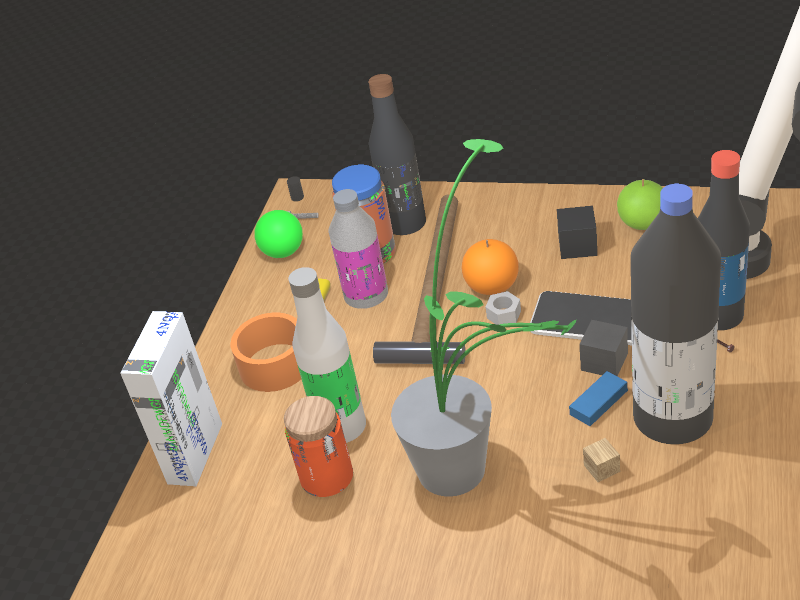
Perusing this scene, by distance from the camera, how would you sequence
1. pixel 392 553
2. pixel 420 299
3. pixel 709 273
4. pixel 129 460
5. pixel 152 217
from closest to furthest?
pixel 709 273 < pixel 392 553 < pixel 420 299 < pixel 129 460 < pixel 152 217

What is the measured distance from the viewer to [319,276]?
159.3cm

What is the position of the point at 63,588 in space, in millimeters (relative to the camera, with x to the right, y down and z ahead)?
(-620, 532, 2166)

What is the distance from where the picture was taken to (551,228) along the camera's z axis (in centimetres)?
159.9

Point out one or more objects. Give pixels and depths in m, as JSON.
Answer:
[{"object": "box", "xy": [172, 397], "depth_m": 1.273}, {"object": "hammer", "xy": [421, 332], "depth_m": 1.444}]

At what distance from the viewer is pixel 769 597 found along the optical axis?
1.132 m

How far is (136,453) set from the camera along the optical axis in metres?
2.395

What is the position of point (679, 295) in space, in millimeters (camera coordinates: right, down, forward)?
(272, -4, 1145)

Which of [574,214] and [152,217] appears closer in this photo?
[574,214]

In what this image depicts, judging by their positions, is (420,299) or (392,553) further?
(420,299)

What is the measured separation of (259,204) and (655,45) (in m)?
1.207

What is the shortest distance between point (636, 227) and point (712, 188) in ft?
0.829

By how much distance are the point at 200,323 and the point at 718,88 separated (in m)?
1.483

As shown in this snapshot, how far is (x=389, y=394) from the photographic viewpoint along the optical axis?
1.408m

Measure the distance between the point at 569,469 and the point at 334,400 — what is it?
0.270 metres

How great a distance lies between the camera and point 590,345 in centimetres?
136.0

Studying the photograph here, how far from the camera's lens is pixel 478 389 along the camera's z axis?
1259 millimetres

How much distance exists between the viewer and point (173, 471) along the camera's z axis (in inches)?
52.39
